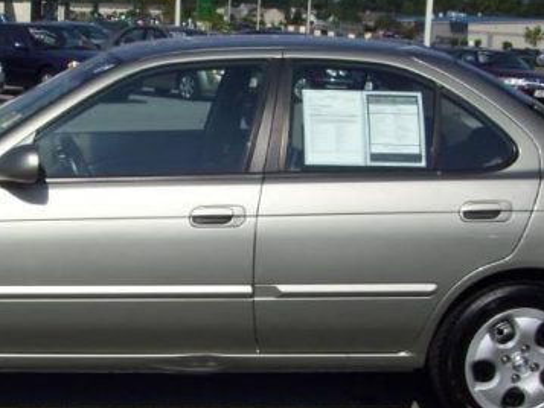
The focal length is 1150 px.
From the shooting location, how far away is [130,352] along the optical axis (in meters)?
4.75

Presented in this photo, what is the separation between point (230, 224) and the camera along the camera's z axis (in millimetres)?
4688

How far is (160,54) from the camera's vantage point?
4.99 m

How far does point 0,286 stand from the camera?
4596mm

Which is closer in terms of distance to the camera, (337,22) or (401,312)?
(401,312)

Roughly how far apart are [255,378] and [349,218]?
4.34 feet

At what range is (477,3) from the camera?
80590mm

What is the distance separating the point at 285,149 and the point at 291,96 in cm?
25

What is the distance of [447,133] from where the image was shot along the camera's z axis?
16.4ft

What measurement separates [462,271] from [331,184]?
2.15 feet

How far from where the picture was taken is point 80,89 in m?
4.84

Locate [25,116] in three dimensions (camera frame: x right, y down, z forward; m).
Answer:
(-1.05, -0.37, 4.82)

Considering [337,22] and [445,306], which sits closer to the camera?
[445,306]

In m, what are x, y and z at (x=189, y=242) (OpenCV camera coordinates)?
(-0.34, 0.16, 4.67)

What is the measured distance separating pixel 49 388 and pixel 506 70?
77.4 ft

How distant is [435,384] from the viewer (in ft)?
16.2

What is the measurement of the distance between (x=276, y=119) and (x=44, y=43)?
69.1 ft

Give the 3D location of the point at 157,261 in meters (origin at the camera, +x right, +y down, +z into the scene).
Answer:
(-0.47, 0.23, 4.66)

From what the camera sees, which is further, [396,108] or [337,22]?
[337,22]

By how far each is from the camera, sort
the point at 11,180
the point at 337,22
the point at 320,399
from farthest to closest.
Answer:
the point at 337,22
the point at 320,399
the point at 11,180

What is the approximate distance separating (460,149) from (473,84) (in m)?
0.30

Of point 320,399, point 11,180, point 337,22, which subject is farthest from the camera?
point 337,22

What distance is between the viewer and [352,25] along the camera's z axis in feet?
92.3
